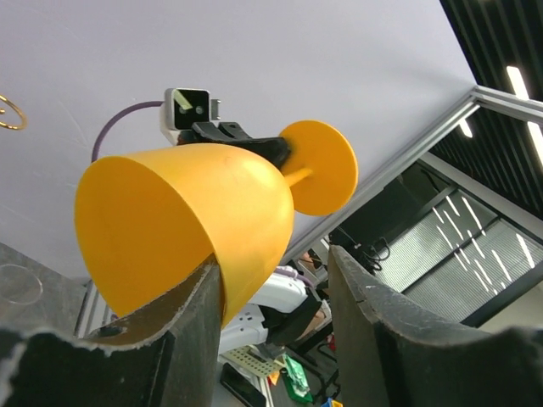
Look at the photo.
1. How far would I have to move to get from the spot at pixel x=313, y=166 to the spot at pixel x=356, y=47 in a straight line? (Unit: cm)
My estimate is 53 centimetres.
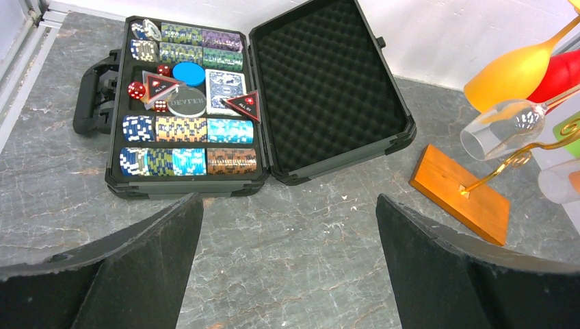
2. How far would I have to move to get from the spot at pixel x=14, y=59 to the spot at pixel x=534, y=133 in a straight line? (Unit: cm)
My estimate is 80 centimetres.
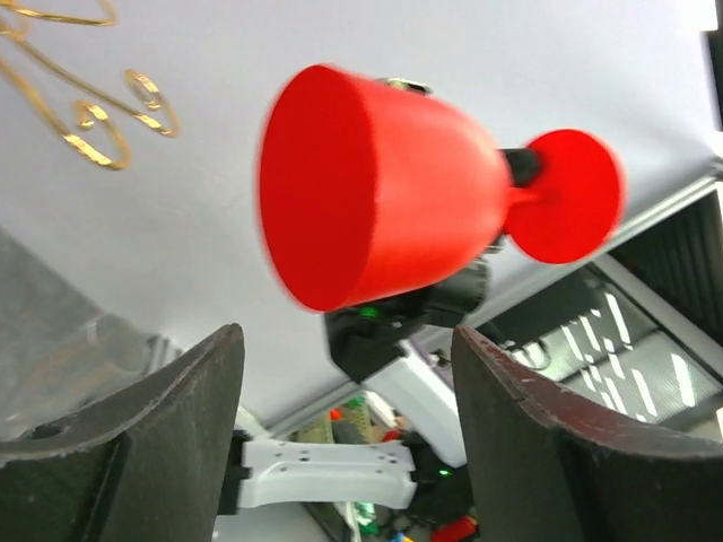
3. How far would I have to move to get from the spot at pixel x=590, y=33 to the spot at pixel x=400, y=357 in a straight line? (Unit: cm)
My estimate is 53 centimetres.
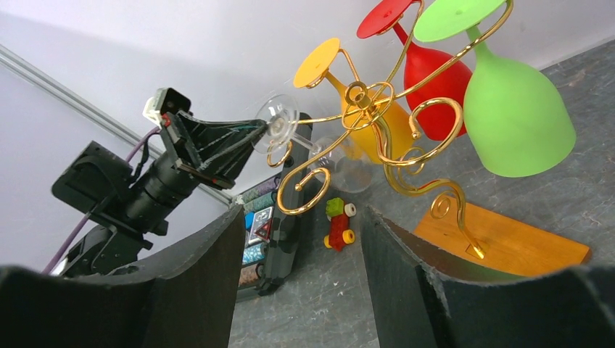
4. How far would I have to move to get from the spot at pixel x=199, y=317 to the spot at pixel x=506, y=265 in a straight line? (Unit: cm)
My estimate is 44 centimetres.
